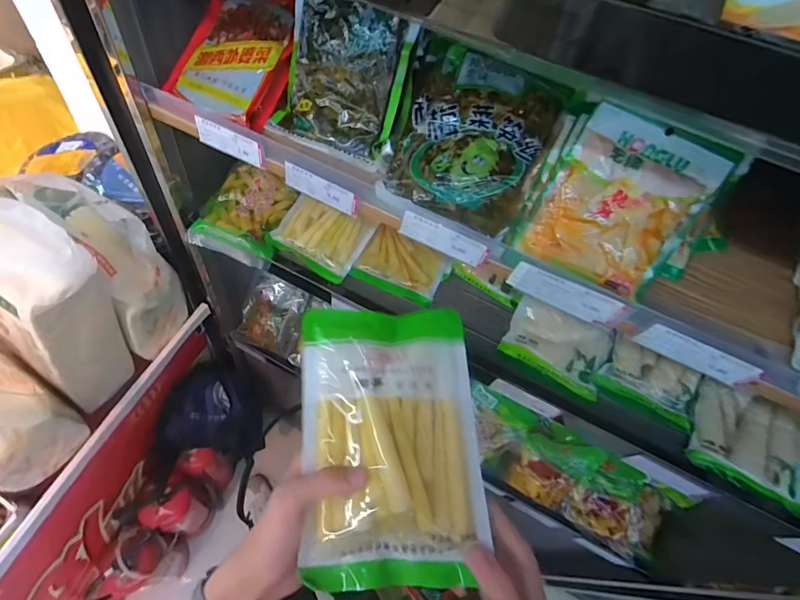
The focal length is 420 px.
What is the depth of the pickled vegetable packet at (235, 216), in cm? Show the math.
Endpoints: (264, 169), (227, 256)
Physical size ≈ 15.9 cm
Size in pixels = √((264 - 227)² + (256 - 169)²) = 95 px
Depth = focal length · physical size / size in pixels = 420 · 15.9 / 95 = 70.3 cm
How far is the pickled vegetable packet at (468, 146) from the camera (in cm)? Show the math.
Endpoints: (413, 57), (572, 123)
Physical size ≈ 18.6 cm
Size in pixels = √((572 - 413)² + (123 - 57)²) = 172 px
Depth = focal length · physical size / size in pixels = 420 · 18.6 / 172 = 45.4 cm
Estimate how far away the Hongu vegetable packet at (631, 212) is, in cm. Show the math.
Endpoints: (673, 127), (588, 281)
Physical size ≈ 16.8 cm
Size in pixels = √((673 - 588)² + (281 - 127)²) = 176 px
Depth = focal length · physical size / size in pixels = 420 · 16.8 / 176 = 40.1 cm
